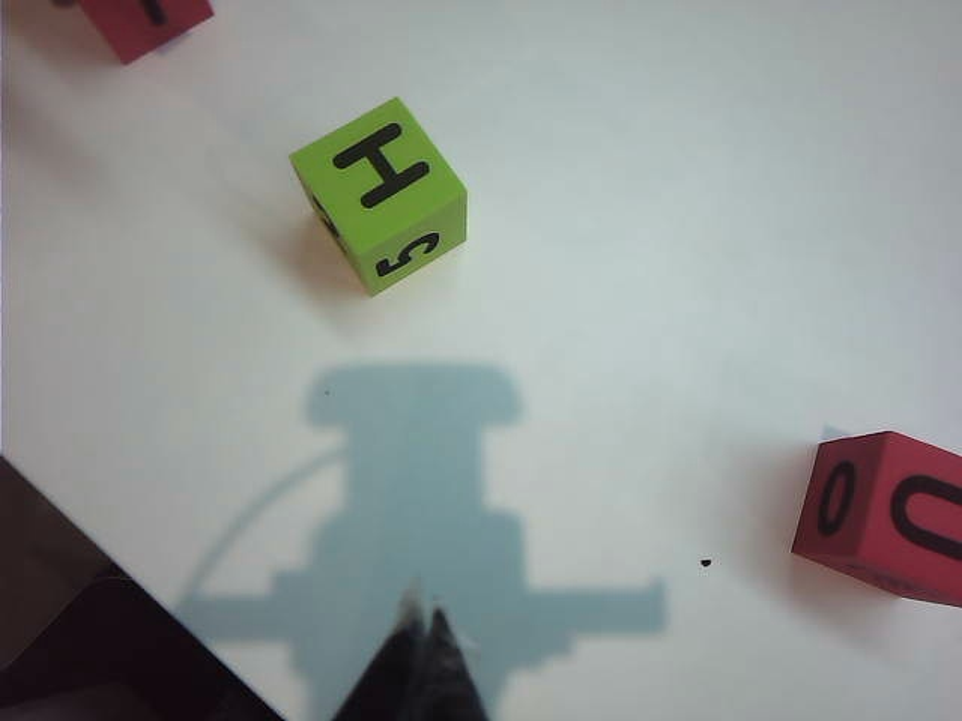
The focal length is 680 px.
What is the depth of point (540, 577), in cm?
28.4
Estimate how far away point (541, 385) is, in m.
0.303
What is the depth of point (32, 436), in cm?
28.6
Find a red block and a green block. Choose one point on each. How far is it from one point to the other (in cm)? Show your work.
Red block: at (880, 518), depth ≈ 24.7 cm
Green block: at (379, 184), depth ≈ 26.8 cm
Difference across the image ≈ 22.2 cm
Depth difference = 26.8 − 24.7 = 2.1 cm
Total distance = √(difference across the image² + depth difference²) = √(22.2² + 2.1²) = 22.3 cm
